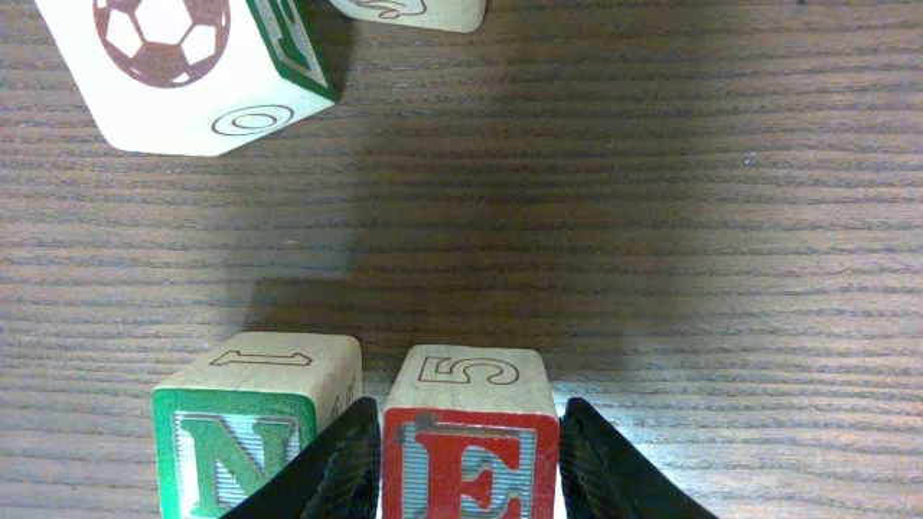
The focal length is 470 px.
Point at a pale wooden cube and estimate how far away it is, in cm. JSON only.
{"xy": [248, 404], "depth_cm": 7.9}
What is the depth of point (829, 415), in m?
0.106
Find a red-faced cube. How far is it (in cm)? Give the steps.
Pixel: (469, 462)
Endpoints: (384, 431), (558, 431)
Apparent size = 558 - 384 = 174 px
Actual size ~ 2.9 cm
Depth = focal length * actual size / apparent size = 470 * 2.9 / 174 = 7.8 cm
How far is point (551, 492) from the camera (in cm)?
7.7
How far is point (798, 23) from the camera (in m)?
0.092
